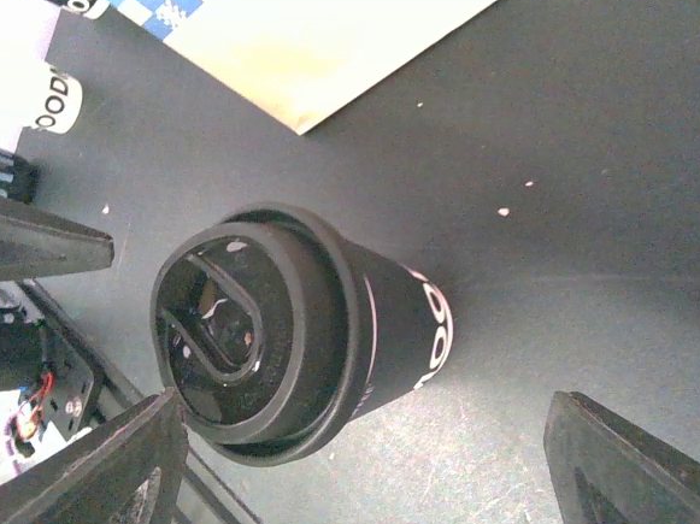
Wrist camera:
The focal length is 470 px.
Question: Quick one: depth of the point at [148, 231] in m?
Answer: 0.394 m

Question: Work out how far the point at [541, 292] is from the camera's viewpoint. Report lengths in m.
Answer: 0.214 m

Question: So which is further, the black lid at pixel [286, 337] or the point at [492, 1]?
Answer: The point at [492, 1]

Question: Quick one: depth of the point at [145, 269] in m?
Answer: 0.390 m

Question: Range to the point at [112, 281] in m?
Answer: 0.416 m

